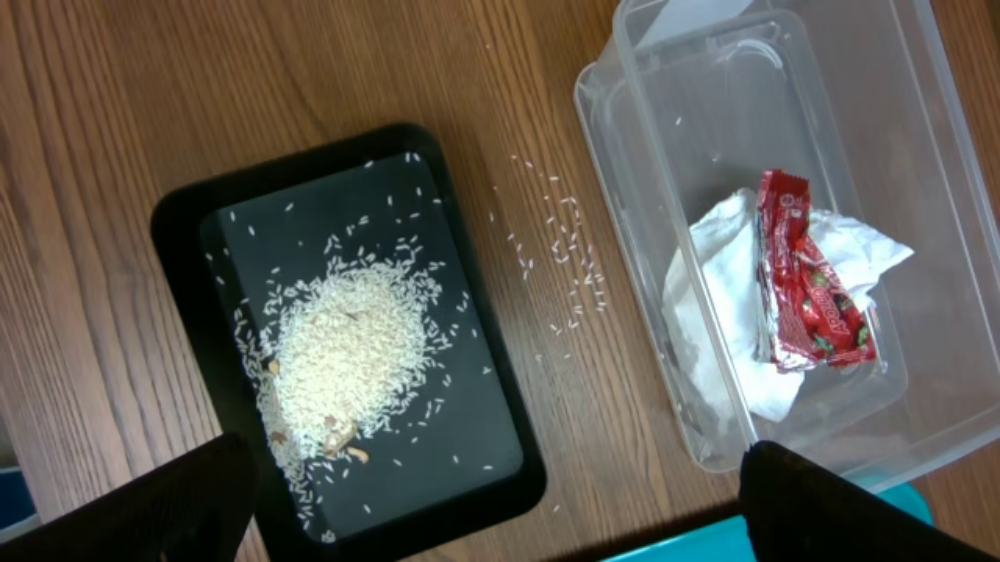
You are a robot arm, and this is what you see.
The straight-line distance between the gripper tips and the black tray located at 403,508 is 309 millimetres.
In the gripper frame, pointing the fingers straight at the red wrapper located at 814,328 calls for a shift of 206 millimetres right and 101 millimetres down.
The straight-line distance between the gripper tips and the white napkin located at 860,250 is 354 millimetres.
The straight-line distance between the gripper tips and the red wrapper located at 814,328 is 314 millimetres.
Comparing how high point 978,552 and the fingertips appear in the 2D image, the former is lower.
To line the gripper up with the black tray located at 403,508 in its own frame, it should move 71 millimetres left and 235 millimetres down.
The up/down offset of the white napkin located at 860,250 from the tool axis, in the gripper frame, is 59 millimetres down.
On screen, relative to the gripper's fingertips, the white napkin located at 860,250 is higher.
